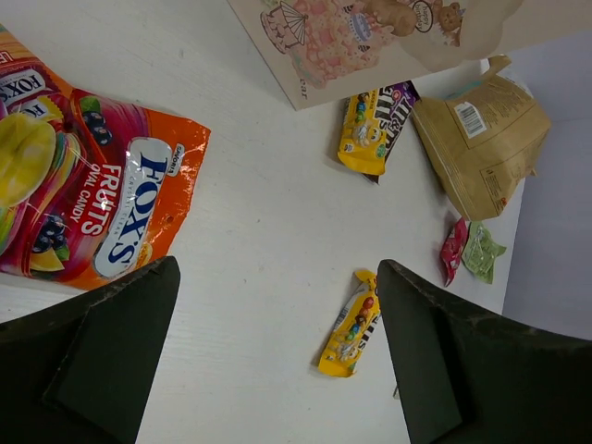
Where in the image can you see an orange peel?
There isn't an orange peel in this view.

For this image, determine the depth of the surface at x=39, y=426. A rough figure will do.
That's 7 cm.

Any dark brown packet in view? Return a boolean.
true

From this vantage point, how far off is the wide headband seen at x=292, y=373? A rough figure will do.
The camera can't see the wide headband from here.

Which one is farther, camera-wise: the surface at x=577, y=169 or the orange packet seen at x=103, y=213?
Probably the surface at x=577, y=169.

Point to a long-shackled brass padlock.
I don't see the long-shackled brass padlock anywhere in the frame.

